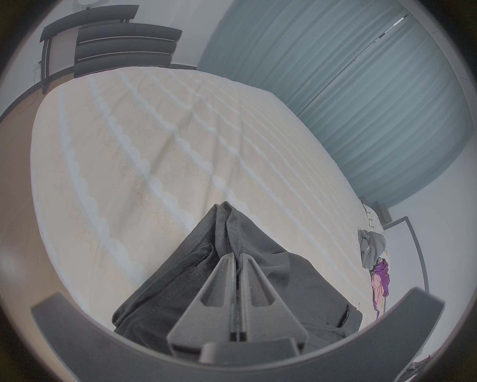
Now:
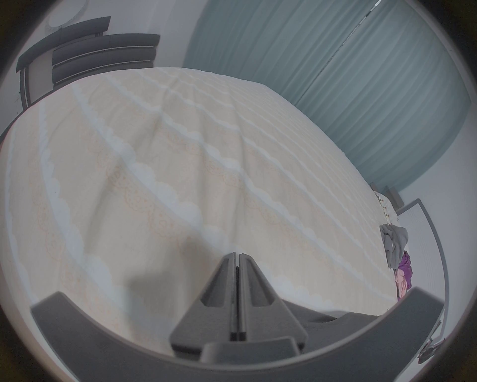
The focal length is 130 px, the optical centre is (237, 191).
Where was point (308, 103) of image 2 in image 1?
[311, 114]
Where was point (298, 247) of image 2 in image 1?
[268, 205]
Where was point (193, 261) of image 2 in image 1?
[207, 190]
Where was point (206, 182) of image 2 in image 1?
[217, 156]
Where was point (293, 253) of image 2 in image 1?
[264, 207]
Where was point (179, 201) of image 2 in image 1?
[203, 161]
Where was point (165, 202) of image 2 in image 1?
[195, 160]
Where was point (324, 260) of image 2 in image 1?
[288, 222]
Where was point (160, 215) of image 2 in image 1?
[192, 166]
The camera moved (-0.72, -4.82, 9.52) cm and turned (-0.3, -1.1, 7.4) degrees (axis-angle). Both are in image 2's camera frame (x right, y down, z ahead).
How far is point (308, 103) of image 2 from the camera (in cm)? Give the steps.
Same point in image 1: (311, 114)
Lens distortion: too large to triangulate
Depth ≈ 104.2 cm
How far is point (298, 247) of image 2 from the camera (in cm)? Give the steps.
Same point in image 1: (268, 205)
Lens distortion: too large to triangulate
Depth ≈ 13.6 cm
